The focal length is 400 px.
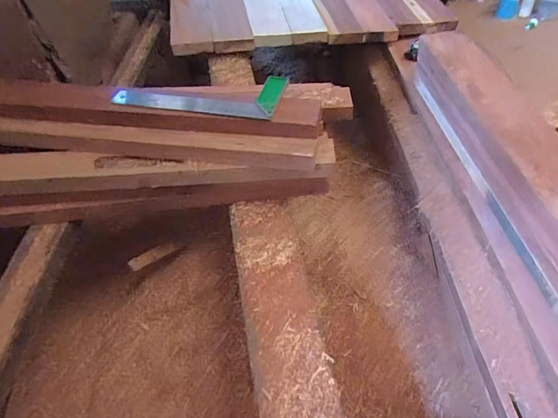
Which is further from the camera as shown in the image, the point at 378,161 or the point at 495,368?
the point at 378,161

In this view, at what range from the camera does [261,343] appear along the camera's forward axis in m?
0.617

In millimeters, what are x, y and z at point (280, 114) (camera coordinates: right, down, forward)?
(4, -164, 689)

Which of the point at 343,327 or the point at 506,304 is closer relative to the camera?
the point at 506,304

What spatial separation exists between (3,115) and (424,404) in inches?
38.37

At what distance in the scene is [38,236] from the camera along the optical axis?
0.779 m

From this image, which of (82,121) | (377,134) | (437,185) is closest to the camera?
(82,121)

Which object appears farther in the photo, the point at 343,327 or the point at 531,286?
the point at 343,327

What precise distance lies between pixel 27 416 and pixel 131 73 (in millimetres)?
950

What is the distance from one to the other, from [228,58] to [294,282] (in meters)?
0.722

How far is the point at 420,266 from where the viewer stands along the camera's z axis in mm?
908

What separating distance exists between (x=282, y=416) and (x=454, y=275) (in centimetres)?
40.0

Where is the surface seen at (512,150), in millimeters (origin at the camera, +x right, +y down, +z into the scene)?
(410, -102, 651)

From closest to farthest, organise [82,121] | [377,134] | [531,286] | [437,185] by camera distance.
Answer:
[531,286]
[82,121]
[437,185]
[377,134]

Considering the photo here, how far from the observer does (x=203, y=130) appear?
0.727 metres

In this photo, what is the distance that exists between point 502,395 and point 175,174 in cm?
64.7

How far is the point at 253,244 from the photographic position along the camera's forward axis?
72.6 cm

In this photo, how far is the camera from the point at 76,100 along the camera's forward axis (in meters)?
0.784

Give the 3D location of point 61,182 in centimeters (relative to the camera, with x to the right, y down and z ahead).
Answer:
(-37.3, -4.7, 74.2)

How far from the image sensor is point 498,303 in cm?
64.4

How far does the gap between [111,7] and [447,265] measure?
136.1 centimetres

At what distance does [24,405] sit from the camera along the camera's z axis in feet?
3.167

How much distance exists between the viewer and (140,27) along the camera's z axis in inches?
58.46
